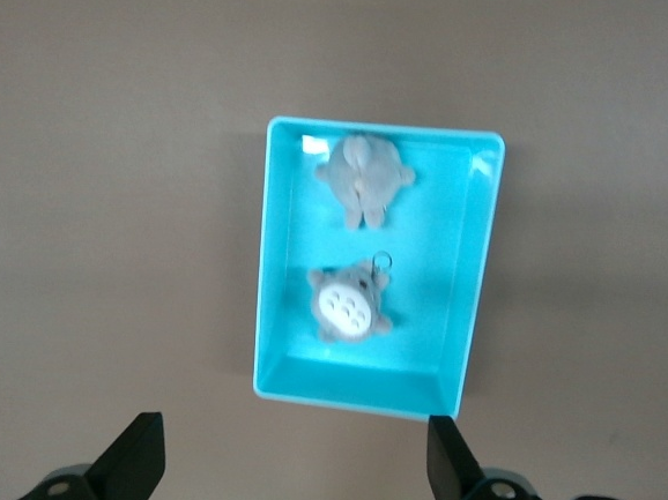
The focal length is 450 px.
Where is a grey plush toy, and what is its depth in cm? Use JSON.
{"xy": [347, 296], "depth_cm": 53.1}
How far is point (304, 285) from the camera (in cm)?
60.5
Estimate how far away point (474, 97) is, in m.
0.530
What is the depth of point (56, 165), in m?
0.605
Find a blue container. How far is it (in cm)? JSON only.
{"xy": [406, 373], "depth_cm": 61.2}
